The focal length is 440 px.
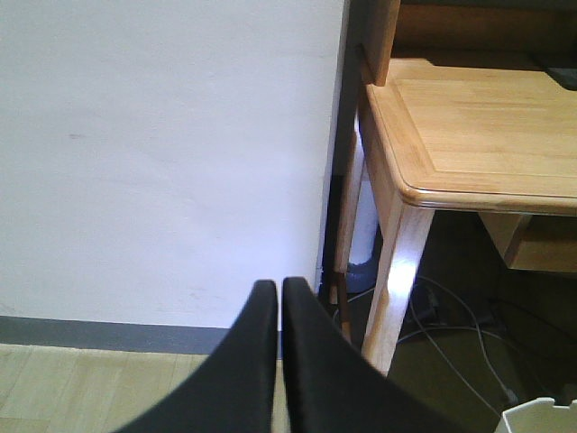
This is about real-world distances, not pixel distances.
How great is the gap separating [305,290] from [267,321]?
0.057 ft

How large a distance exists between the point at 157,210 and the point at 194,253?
0.129 m

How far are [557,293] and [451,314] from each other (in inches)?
14.28

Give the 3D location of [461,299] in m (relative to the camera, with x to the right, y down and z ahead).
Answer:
(0.549, 0.310, 1.359)

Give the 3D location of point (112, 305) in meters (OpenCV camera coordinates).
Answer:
(-0.392, 0.254, 1.056)

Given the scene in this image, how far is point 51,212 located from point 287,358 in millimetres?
924

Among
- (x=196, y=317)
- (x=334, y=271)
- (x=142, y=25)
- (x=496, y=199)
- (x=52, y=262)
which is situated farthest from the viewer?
(x=334, y=271)

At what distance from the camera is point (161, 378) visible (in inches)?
42.39

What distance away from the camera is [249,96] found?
741 millimetres

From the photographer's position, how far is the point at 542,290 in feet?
4.561

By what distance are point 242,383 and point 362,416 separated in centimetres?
2.0

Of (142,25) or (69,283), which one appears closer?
(142,25)

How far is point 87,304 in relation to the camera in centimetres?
105.7

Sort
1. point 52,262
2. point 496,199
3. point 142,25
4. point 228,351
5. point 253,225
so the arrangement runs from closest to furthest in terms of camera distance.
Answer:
point 228,351 → point 496,199 → point 142,25 → point 253,225 → point 52,262

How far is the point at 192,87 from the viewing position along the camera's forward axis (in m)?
0.735

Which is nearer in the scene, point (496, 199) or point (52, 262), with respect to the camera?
point (496, 199)

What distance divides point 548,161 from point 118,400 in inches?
38.80

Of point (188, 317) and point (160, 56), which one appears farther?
point (188, 317)

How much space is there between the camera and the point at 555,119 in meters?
0.634

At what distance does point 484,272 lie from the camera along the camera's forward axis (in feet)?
4.757

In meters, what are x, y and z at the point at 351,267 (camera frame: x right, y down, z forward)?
(0.210, 0.204, 1.299)

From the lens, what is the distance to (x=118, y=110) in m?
0.764

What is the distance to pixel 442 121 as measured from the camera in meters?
0.624
